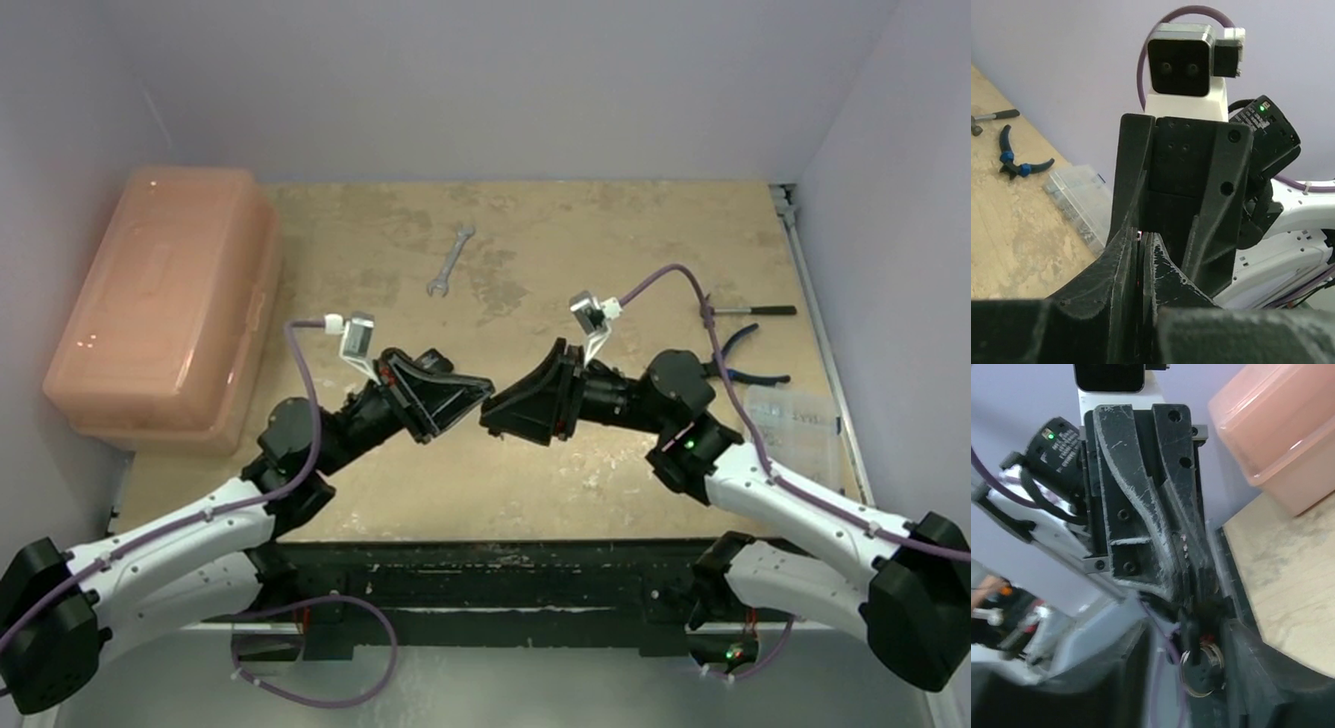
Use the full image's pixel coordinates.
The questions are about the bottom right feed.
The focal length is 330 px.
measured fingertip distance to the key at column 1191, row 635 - 1.7 centimeters.
